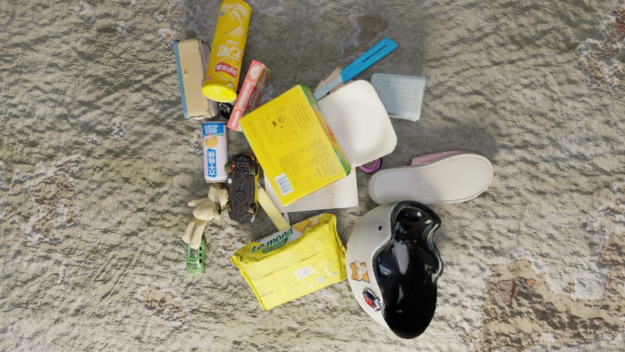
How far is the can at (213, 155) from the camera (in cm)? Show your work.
Edge pixels: (214, 121), (216, 182)
Physical size ≈ 13.7 cm
Size in pixels = sqrt((216 - 214)^2 + (182 - 121)^2) = 61 px
Focal length ≈ 450 px
Distance = focal length * physical size / size in pixels = 450 * 13.7 / 61 = 101.1 cm
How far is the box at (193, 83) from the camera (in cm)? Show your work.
Edge pixels: (190, 39), (201, 119)
Physical size ≈ 17.7 cm
Size in pixels = sqrt((201 - 190)^2 + (119 - 39)^2) = 81 px
Distance = focal length * physical size / size in pixels = 450 * 17.7 / 81 = 98.3 cm
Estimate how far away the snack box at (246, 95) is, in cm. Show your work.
Edge pixels: (262, 63), (236, 130)
Physical size ≈ 15.7 cm
Size in pixels = sqrt((262 - 236)^2 + (130 - 63)^2) = 72 px
Distance = focal length * physical size / size in pixels = 450 * 15.7 / 72 = 98.1 cm
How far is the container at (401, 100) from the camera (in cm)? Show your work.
Edge pixels: (370, 81), (425, 81)
Physical size ≈ 11.7 cm
Size in pixels = 425 - 370 = 55 px
Distance = focal length * physical size / size in pixels = 450 * 11.7 / 55 = 95.7 cm
